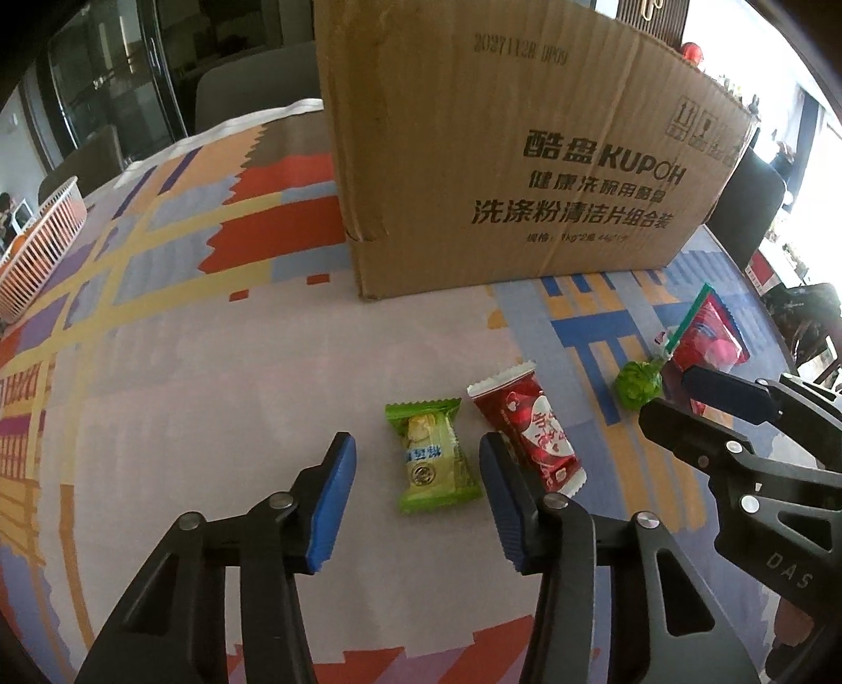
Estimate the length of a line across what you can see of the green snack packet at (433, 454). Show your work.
True size ≈ 4.2 cm
Edges: (425, 401), (441, 506)
Size in the image = √((441 − 425)² + (506 − 401)²) = 106 px
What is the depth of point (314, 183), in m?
0.230
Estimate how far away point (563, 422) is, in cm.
13.7
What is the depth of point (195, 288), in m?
0.174
